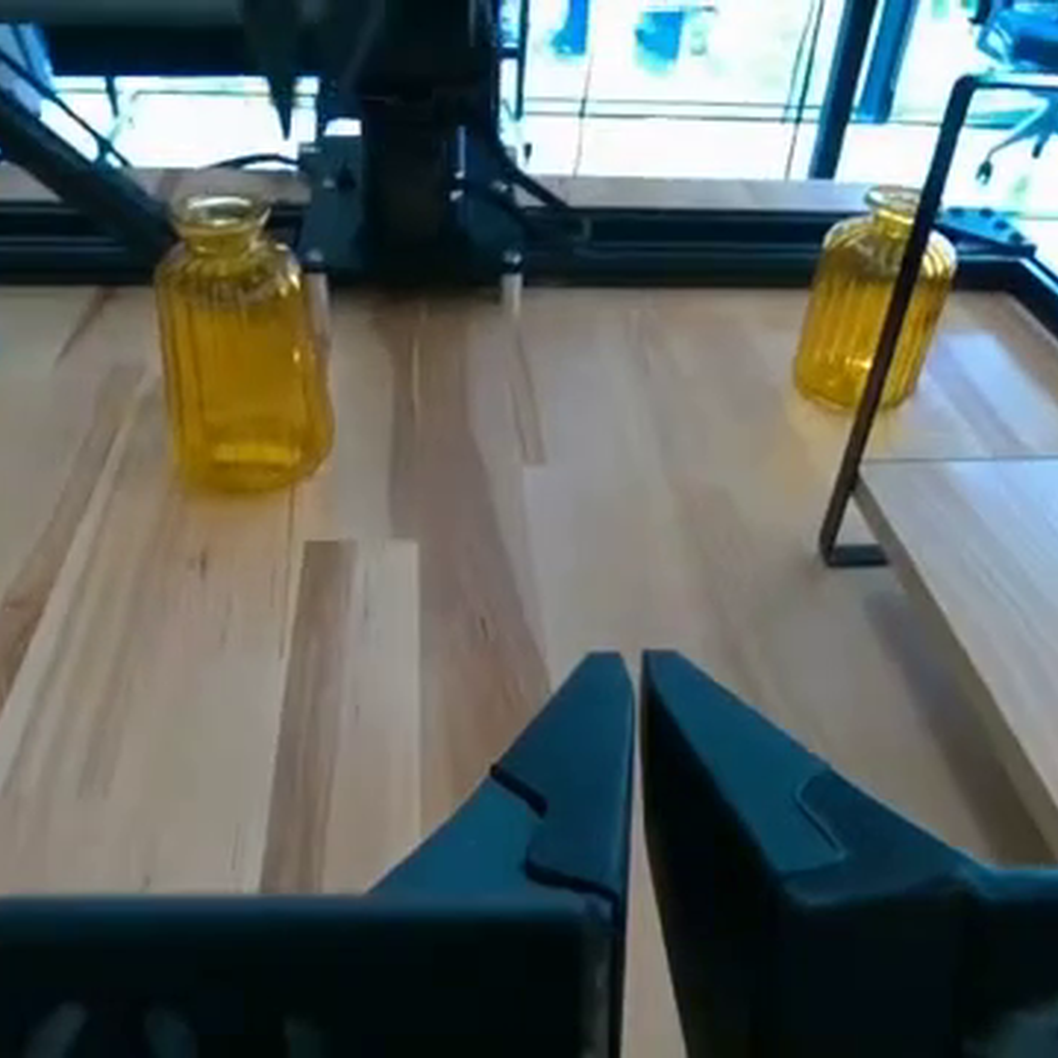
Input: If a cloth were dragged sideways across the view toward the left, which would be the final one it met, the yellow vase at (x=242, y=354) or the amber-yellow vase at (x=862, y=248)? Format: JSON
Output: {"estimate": "the yellow vase"}
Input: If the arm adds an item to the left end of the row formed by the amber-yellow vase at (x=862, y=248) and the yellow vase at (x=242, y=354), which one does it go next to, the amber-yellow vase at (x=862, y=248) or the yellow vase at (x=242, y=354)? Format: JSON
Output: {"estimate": "the yellow vase"}
